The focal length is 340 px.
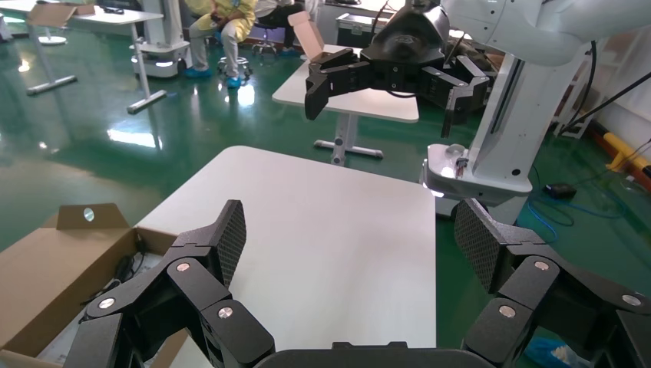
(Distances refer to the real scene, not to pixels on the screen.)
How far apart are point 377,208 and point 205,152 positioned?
6.624 feet

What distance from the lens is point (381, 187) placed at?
86.9 centimetres

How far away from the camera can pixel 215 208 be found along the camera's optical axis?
2.454 ft

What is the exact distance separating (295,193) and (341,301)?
32.5 cm

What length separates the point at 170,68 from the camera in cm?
366.3

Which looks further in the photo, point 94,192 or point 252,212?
point 94,192

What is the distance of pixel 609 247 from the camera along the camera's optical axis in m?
1.996

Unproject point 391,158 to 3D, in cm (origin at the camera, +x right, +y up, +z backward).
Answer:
(51.5, 23.5, -263.3)

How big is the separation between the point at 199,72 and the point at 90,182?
220.9 centimetres

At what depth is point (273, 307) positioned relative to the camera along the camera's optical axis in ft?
1.804

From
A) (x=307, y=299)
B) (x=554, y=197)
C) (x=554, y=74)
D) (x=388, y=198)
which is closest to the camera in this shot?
(x=307, y=299)

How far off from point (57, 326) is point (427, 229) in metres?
0.691

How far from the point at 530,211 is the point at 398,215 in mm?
1893

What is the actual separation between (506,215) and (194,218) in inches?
68.97

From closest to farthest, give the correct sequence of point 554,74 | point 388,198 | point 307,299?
point 307,299 → point 388,198 → point 554,74

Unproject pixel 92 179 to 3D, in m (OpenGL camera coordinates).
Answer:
(-1.491, 0.058, -2.112)

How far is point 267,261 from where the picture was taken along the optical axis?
63.1 cm

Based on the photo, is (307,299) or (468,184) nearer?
(307,299)

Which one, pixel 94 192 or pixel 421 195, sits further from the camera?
pixel 94 192

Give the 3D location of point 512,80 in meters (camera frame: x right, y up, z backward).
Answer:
(0.913, 0.531, -1.627)

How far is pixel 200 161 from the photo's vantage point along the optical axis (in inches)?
94.17

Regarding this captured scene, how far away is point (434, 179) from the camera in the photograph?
1909 millimetres

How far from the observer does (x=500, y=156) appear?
5.841 ft
